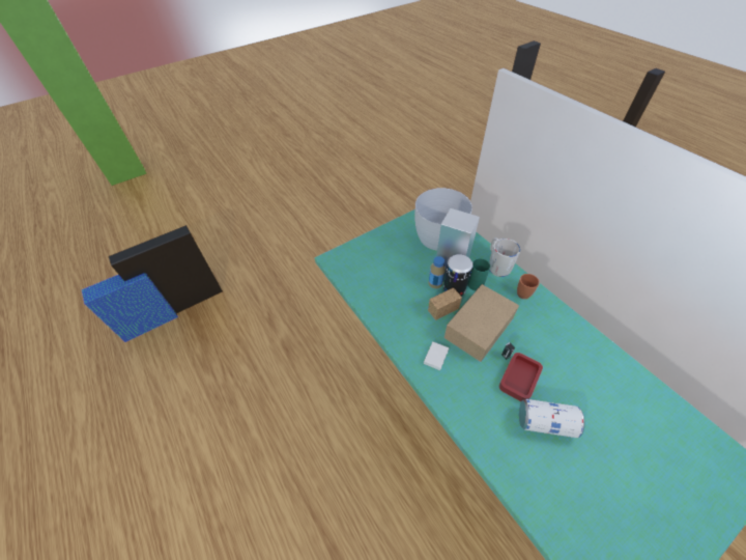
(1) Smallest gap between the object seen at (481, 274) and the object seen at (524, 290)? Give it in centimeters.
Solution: 9 centimeters
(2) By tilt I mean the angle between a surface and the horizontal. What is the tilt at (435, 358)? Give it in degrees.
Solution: 1 deg
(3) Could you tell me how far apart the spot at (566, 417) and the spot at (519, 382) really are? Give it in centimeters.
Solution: 13 centimeters
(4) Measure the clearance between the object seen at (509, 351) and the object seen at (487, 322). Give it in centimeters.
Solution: 3 centimeters
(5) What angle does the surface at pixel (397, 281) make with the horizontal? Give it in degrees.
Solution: 0 deg
